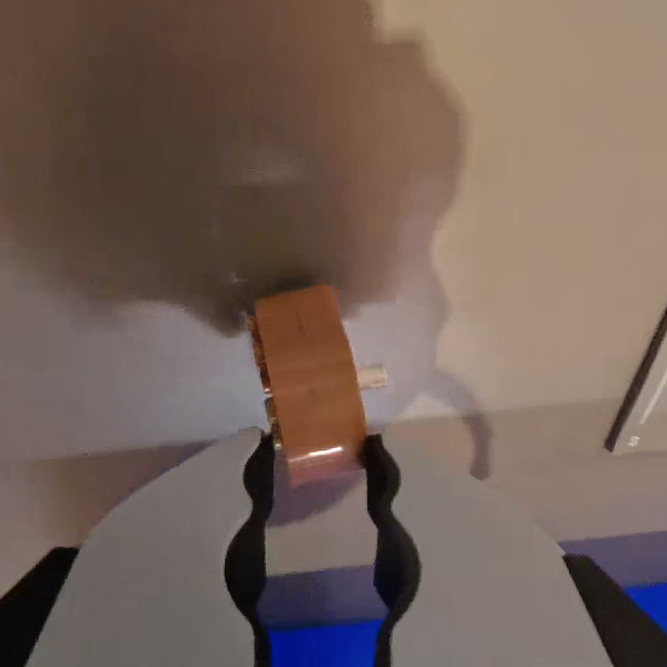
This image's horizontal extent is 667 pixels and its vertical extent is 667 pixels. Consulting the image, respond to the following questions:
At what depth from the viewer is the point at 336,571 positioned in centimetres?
20.4

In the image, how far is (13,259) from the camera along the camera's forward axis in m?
0.136

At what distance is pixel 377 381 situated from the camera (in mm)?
137

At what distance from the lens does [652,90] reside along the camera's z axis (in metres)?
0.138

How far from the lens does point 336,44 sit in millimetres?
126

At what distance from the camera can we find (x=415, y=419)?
17.4 centimetres

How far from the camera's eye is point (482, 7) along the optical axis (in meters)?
0.127

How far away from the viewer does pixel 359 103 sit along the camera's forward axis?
0.431 ft

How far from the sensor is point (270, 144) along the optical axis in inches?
5.22
